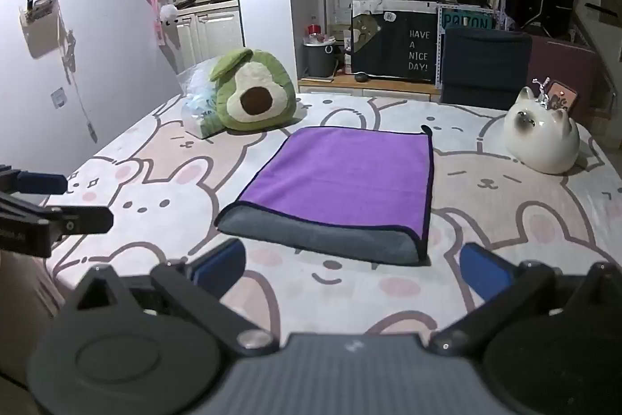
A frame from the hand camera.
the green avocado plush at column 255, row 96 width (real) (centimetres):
17.2
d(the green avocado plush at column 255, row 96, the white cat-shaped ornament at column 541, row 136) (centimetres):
57.6
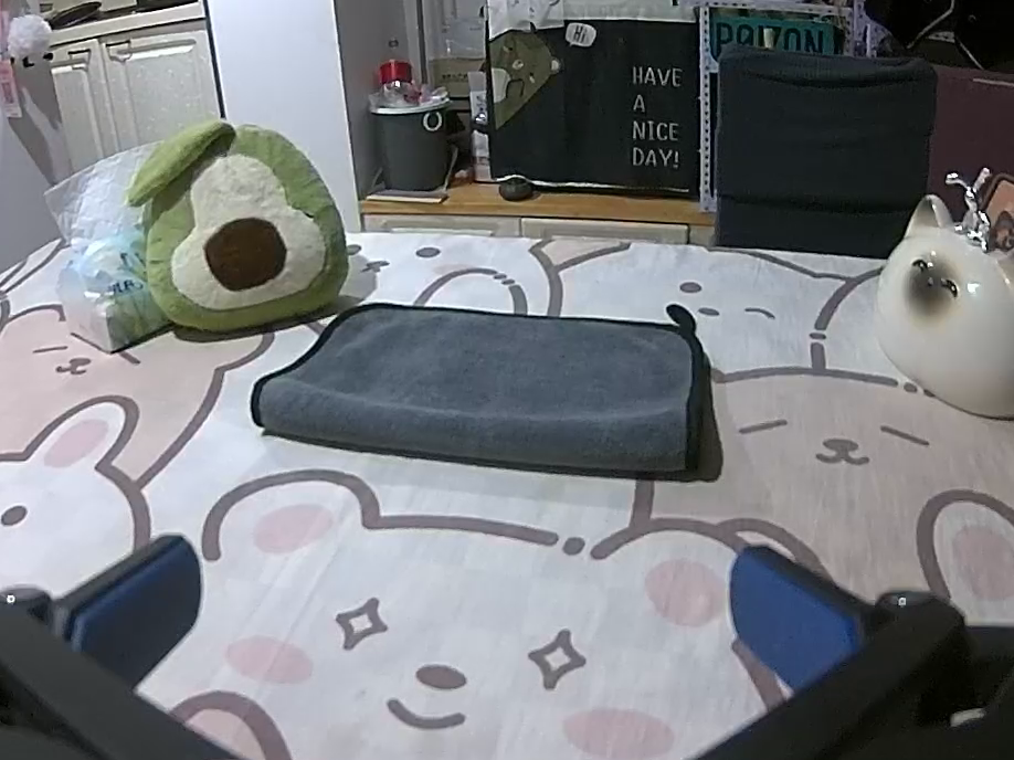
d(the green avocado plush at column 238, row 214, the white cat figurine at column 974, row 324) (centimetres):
58.6
